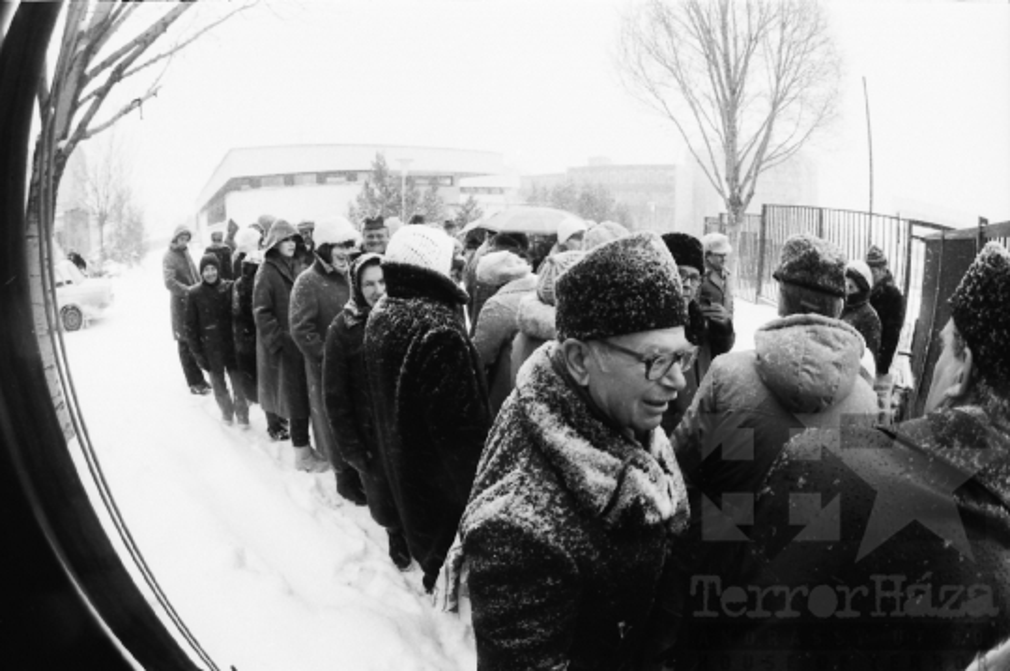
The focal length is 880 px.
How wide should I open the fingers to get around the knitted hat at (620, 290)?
0.22 meters, roughly.
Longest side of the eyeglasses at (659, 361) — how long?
I'd put the eyeglasses at (659, 361) at 0.20 meters.
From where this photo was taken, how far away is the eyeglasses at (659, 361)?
Roughly 1.78 meters from the viewpoint.
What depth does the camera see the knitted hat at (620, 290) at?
It's roughly 1.74 meters from the lens.
